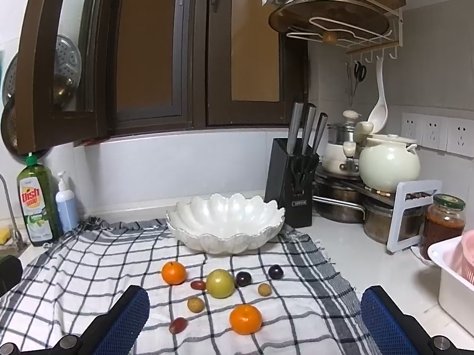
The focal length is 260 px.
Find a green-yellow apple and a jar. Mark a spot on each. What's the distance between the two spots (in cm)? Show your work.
Green-yellow apple: at (220, 283), depth ≈ 40.2 cm
Jar: at (443, 221), depth ≈ 44.6 cm
Gap in the image plane ≈ 46.7 cm
Depth gap = 44.6 - 40.2 = 4.4 cm
Total distance = sqrt(gap in the image plane^2 + depth gap^2) = sqrt(46.7^2 + 4.4^2) = 46.9 cm
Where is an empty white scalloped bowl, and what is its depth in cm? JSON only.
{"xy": [225, 221], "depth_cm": 70.0}
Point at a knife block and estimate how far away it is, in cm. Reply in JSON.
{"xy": [293, 186], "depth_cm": 65.5}
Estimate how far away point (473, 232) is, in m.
0.354
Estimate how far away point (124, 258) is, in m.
0.519
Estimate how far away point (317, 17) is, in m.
0.446
